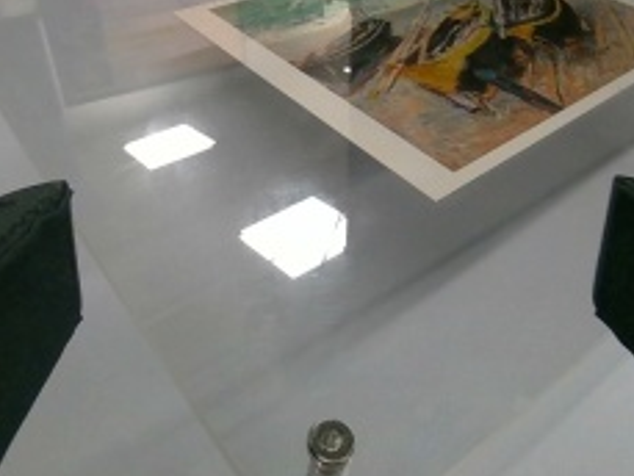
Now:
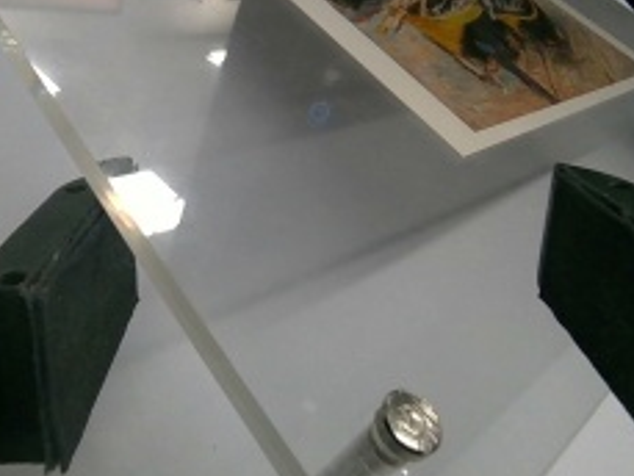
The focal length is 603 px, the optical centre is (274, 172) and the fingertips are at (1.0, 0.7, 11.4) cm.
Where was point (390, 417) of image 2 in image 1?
[317, 444]
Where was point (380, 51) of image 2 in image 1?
[367, 118]
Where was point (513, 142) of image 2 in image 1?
[498, 170]
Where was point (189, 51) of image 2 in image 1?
[198, 166]
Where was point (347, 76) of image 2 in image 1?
[332, 151]
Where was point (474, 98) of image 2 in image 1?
[461, 135]
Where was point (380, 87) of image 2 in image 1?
[362, 153]
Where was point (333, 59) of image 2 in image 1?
[321, 139]
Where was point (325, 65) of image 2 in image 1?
[314, 146]
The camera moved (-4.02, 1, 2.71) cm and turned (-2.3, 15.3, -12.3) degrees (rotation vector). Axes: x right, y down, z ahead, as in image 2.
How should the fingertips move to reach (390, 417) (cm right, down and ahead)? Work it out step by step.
Match in image 1: (317, 444)
Lens distortion: small
Without the rotation = (317, 444) rotated by (2.3, -15.3, 12.3) degrees = (98, 408)
Parallax in x = 98 − 390 = -292 px
Pixels from centre = 98 − 274 = -176 px
Depth = (focal length × move right − pixels from centre × move ahead) ÷ parallax = (603 × (-4.02) − (-176) × 2.71) ÷ (-292) = (-2424.06 − (-476.96)) ÷ (-292) = -1947.1 ÷ (-292) = 6.7 cm
Right of the camera = (x − centre x) × depth ÷ focal length = (390 − 274) × 6.7 ÷ 603 = 1.3 cm
Down from the camera = (y − centre y) × depth ÷ focal length = (417 − 172) × 6.7 ÷ 603 = 2.7 cm
Offset = (right, down, depth) − fingertips = (1.3, 2.7, 6.7) − (1.0, 0.7, 11.4) = (0.3, 2.0, -4.7) cm
Between the fingers? no
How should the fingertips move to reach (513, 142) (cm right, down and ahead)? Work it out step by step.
Match in image 1: (498, 170)
Lens distortion: small
Without the rotation = (498, 170) rotated by (2.3, -15.3, 12.3) degrees = (327, 175)
Parallax in x = 327 − 513 = -186 px
Pixels from centre = 327 − 274 = 53 px
Depth = (focal length × move right − pixels from centre × move ahead) ÷ parallax = (603 × (-4.02) − 53 × 2.71) ÷ (-186) = (-2424.06 − 143.63) ÷ (-186) = -2567.69 ÷ (-186) = 13.8 cm
Right of the camera = (x − centre x) × depth ÷ focal length = (513 − 274) × 13.8 ÷ 603 = 5.5 cm
Down from the camera = (y − centre y) × depth ÷ focal length = (142 − 172) × 13.8 ÷ 603 = -0.7 cm
Offset = (right, down, depth) − fingertips = (5.5, -0.7, 13.8) − (1.0, 0.7, 11.4) = (4.5, -1.4, 2.4) cm
Between the fingers? no
